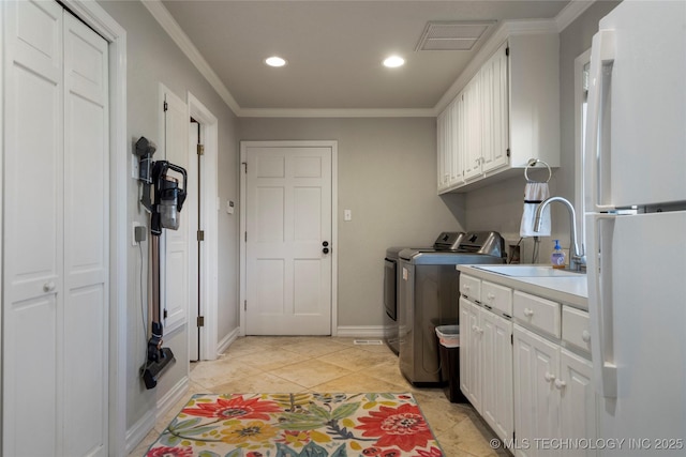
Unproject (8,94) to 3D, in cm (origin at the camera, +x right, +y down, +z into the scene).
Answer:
(-111, -44, 124)

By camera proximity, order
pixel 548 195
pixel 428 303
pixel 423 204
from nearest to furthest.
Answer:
pixel 548 195 → pixel 428 303 → pixel 423 204

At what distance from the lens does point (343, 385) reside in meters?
2.74

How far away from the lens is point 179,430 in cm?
210

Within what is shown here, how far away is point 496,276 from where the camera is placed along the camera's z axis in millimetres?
1841

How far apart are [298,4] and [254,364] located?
271 cm

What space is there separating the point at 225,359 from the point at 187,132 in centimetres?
196

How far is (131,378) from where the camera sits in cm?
193

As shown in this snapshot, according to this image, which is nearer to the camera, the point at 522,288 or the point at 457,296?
the point at 522,288

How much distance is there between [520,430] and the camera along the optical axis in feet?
5.22

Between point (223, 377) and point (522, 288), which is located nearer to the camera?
point (522, 288)

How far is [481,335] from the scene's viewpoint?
6.65ft

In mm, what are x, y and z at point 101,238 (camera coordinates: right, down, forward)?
(-1130, 45, 1742)

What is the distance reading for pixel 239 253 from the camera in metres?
4.05

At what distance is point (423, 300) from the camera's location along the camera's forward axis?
8.89 feet

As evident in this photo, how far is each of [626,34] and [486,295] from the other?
4.60 ft

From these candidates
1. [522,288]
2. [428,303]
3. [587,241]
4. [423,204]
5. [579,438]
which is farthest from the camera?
[423,204]

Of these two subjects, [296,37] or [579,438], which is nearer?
[579,438]

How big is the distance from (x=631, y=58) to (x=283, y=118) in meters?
3.58

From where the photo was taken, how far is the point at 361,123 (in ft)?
13.3

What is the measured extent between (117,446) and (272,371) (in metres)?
1.31

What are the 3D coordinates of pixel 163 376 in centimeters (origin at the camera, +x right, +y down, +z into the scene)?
(-112, 92, 232)

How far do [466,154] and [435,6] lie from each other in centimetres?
122
